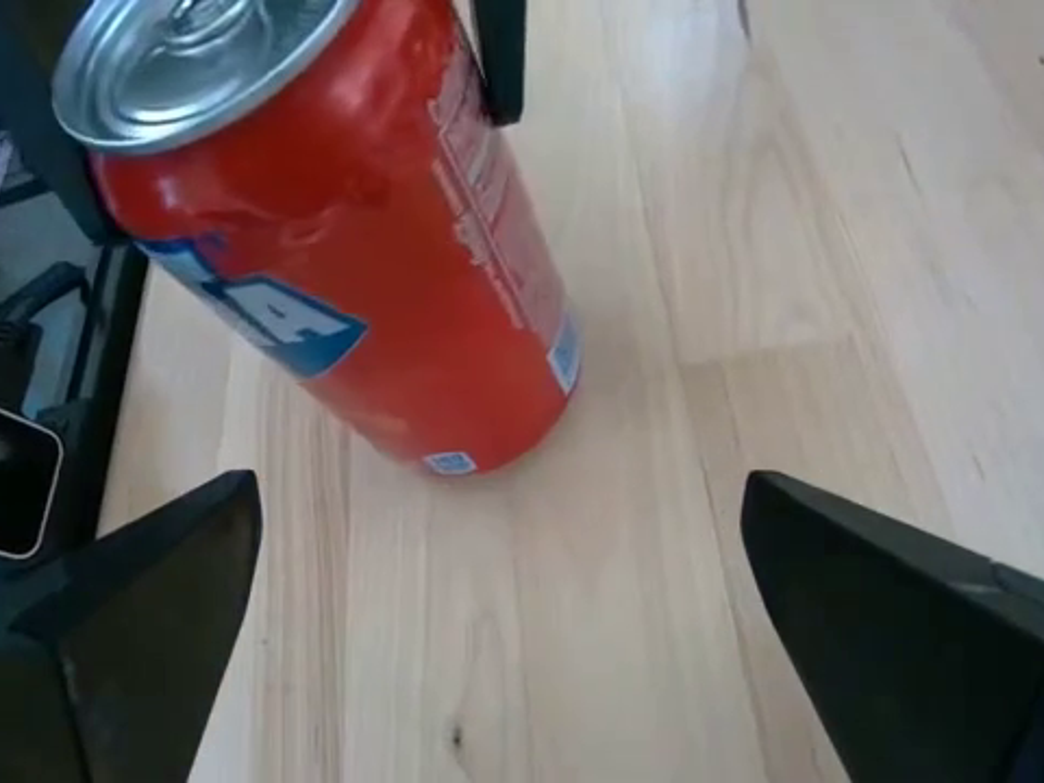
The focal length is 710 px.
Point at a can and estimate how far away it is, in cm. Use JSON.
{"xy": [336, 242], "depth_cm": 10.9}
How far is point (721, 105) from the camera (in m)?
0.214
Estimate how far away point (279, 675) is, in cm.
18.7
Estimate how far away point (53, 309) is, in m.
0.272
